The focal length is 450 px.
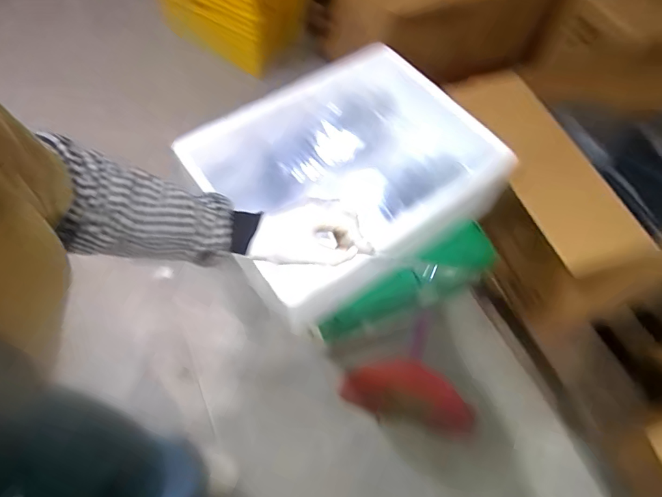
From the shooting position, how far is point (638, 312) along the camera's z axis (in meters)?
1.32

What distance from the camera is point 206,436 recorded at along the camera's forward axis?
130.1cm

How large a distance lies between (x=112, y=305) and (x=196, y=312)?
25.9cm

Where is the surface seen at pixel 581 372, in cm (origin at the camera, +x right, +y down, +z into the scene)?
(73.5, 36.2, 135.7)

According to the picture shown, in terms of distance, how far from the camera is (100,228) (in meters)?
0.42

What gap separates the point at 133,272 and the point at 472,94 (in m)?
1.14

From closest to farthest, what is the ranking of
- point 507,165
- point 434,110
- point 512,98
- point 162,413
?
point 507,165 < point 434,110 < point 512,98 < point 162,413

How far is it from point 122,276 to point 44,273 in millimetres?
1281

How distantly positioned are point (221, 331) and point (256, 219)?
1.02 m

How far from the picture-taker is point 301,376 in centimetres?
136.3

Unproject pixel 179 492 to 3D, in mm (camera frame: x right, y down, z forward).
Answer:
(-269, 429, 802)

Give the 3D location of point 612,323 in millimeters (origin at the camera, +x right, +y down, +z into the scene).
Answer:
(763, 202, 1252)

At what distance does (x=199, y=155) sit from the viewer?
0.89m

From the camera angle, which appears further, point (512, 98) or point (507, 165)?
point (512, 98)

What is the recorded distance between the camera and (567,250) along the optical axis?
1.13 metres

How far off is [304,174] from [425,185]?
0.856ft

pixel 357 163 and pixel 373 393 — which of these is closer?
pixel 357 163

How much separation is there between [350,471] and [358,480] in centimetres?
3.0

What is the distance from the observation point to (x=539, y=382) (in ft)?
4.75

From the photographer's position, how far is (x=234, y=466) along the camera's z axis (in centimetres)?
125.7

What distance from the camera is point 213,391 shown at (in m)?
1.36

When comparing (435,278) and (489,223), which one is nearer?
(435,278)

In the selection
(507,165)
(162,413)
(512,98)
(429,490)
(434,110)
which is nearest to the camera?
(507,165)
